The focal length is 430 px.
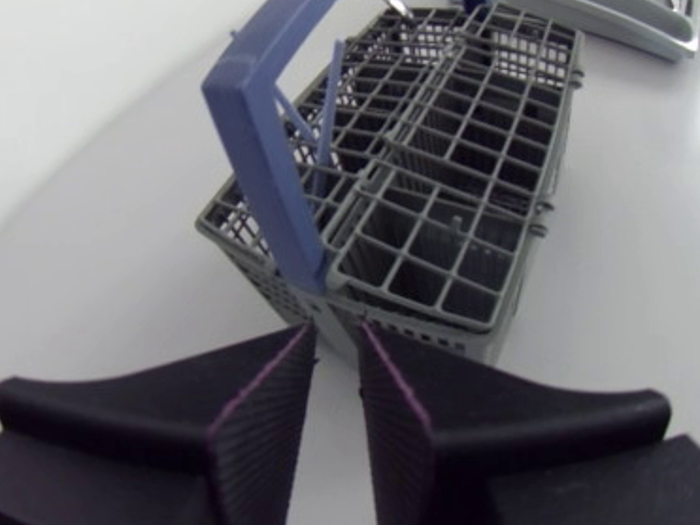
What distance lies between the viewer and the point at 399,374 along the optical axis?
0.223 feet

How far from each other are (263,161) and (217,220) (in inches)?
3.88

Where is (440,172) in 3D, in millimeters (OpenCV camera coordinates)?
(40, -39, 182)

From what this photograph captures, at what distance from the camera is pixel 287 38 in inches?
3.92

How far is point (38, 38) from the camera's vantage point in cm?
39.9

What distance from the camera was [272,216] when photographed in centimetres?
13.0

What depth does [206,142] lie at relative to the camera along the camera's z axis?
44.3 cm

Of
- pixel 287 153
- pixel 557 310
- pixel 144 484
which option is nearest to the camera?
pixel 144 484

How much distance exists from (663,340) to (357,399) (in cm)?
20.2

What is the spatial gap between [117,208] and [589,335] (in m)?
0.458

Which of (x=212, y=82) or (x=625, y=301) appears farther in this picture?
(x=625, y=301)

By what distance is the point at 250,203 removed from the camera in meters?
0.128

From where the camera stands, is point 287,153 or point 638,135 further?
point 638,135

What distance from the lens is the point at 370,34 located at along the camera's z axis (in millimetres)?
258

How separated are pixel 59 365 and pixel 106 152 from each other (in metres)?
0.306

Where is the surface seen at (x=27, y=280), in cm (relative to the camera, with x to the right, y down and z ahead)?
(-38.0, 3.2, 40.2)

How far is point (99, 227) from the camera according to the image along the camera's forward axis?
413mm
